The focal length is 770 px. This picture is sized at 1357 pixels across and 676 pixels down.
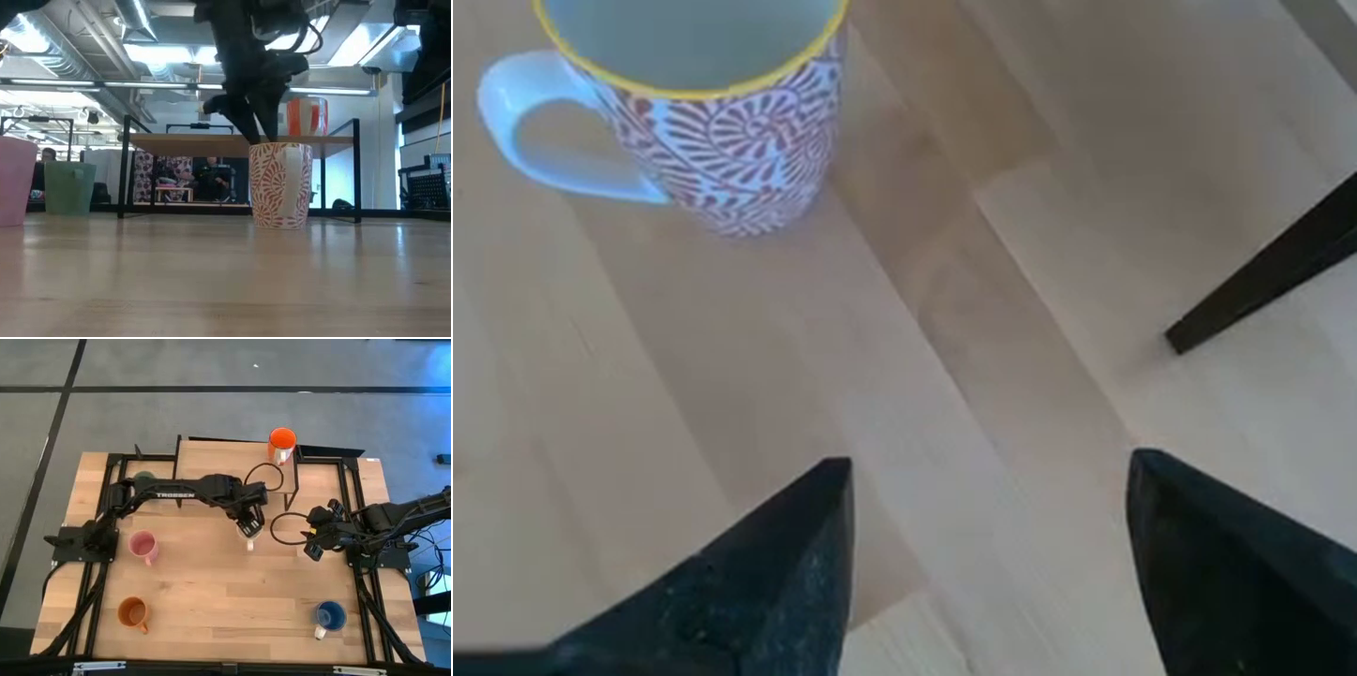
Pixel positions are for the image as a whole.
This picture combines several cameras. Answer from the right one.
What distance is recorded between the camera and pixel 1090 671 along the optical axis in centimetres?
25.5

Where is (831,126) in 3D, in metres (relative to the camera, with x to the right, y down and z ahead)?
(-0.024, -0.069, 0.253)

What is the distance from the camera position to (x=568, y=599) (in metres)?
0.253

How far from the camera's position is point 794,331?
290mm

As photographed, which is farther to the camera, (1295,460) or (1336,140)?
(1336,140)

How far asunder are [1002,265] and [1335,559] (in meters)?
0.236

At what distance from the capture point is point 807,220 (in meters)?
0.305

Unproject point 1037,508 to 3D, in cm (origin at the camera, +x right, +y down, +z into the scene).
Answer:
(4.7, 6.1, 27.3)

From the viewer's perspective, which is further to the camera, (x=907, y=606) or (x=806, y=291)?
(x=806, y=291)

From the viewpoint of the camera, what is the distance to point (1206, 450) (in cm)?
28.4

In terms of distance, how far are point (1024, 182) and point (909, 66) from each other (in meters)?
0.072

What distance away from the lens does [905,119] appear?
1.063ft

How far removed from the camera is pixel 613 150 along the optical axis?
31.0 cm

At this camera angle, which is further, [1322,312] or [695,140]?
[1322,312]

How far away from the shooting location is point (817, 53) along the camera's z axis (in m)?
0.206

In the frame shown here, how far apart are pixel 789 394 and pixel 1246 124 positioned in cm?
22.8

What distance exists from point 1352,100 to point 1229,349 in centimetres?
14.0

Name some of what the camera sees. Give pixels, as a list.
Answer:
- white mug (691, 74)
